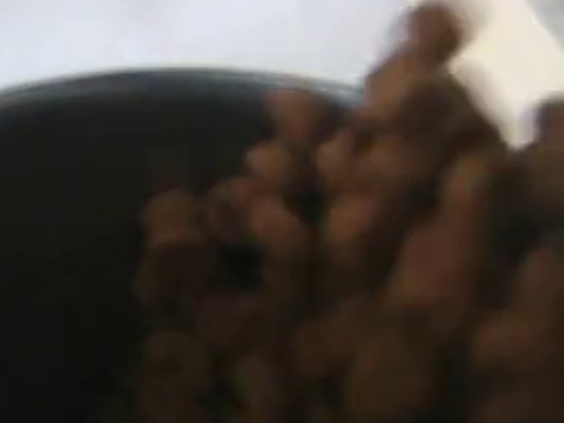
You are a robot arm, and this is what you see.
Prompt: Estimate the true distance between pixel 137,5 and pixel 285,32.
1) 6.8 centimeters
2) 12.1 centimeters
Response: 1

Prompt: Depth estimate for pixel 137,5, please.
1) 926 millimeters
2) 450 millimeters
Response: 2

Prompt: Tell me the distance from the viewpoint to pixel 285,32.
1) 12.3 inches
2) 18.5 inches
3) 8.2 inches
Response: 2

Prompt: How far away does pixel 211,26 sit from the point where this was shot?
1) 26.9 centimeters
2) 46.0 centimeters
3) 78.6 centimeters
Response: 2

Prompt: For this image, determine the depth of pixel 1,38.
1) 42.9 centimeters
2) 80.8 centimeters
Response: 1

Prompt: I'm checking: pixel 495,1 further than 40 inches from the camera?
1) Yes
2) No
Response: 2

